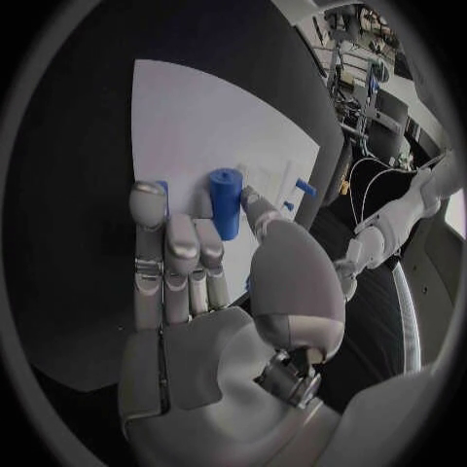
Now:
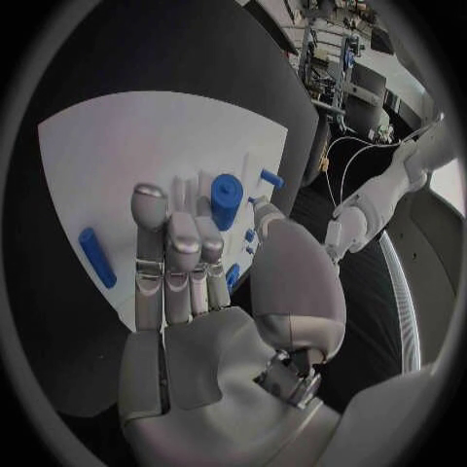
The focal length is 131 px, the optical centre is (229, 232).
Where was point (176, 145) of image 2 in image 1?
[244, 134]
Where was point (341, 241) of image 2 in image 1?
[361, 258]
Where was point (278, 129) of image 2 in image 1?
[312, 143]
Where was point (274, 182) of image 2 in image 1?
[308, 190]
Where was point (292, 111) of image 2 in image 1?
[324, 130]
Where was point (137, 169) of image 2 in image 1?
[212, 143]
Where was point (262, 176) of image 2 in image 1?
[296, 183]
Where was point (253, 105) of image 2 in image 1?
[297, 119]
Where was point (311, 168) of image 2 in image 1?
[332, 190]
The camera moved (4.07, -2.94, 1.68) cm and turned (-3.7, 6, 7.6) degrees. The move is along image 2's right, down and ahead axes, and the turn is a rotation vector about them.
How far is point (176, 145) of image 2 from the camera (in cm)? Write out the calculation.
Match in image 1: (244, 134)
Lens distortion: too large to triangulate
Depth by eye ≈ 10.7 cm
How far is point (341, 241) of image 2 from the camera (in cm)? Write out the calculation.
Match in image 1: (361, 258)
Lens distortion: too large to triangulate
Depth by eye ≈ 25.2 cm
